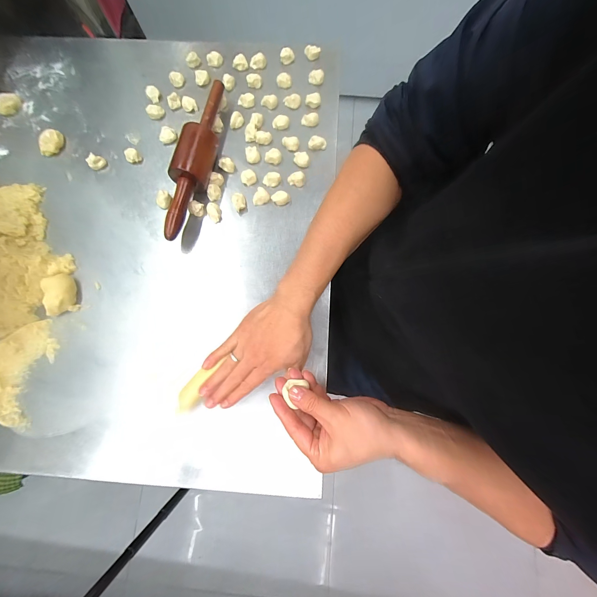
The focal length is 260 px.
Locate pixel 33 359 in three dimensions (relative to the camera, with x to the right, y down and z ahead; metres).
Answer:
(-0.411, 0.095, 0.406)

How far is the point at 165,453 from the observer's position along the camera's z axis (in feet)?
1.25

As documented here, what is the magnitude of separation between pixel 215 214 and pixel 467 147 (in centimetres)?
35.7

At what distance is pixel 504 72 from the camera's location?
21.9 centimetres

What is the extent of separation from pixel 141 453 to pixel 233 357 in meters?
0.20

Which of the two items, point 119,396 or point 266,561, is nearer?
point 119,396

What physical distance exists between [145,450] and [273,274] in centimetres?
32.0

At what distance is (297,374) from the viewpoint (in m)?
0.32

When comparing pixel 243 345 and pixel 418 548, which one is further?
pixel 418 548

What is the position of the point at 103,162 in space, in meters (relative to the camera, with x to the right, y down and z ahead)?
(-0.351, -0.245, 0.472)

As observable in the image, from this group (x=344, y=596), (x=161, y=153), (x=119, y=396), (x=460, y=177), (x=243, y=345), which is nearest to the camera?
(x=460, y=177)

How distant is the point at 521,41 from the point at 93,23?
2396 mm

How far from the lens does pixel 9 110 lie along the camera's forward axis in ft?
1.64

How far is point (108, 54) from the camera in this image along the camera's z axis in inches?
21.59

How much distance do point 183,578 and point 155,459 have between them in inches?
42.33

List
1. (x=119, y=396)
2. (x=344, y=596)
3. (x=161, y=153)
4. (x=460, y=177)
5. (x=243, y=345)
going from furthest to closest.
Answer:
(x=344, y=596) → (x=161, y=153) → (x=119, y=396) → (x=243, y=345) → (x=460, y=177)

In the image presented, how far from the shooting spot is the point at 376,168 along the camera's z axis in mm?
309

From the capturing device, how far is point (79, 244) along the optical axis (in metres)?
0.45

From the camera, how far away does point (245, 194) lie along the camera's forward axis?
45.8 cm

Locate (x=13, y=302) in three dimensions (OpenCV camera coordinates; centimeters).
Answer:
(-44.5, 0.6, 40.9)

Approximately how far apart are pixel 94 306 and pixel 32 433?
19.9 cm

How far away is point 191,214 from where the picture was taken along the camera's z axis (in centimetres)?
45.1

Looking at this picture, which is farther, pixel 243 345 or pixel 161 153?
pixel 161 153
